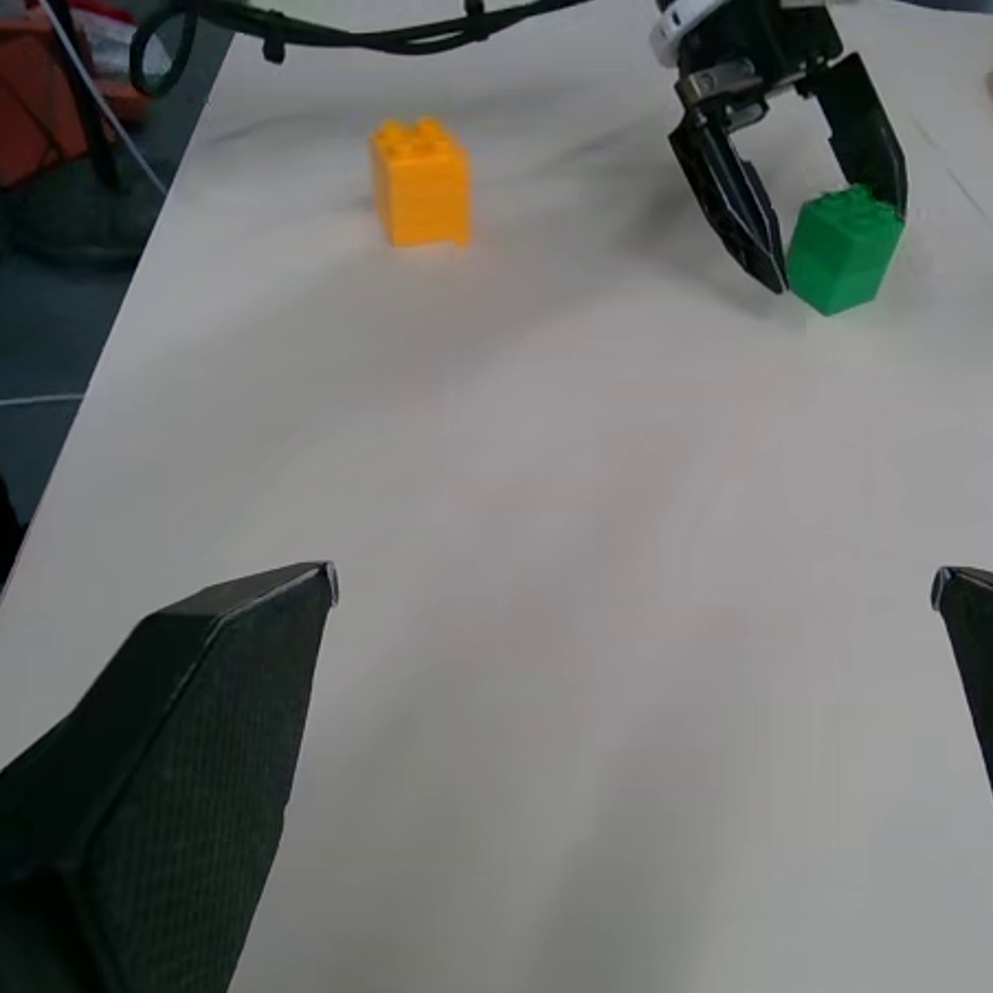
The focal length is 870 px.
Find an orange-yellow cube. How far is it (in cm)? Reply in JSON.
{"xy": [416, 161], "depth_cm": 34.1}
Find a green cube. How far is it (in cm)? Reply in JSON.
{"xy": [846, 229], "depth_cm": 34.1}
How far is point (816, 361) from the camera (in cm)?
34.0
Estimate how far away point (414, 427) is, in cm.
29.0
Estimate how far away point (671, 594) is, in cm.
25.1
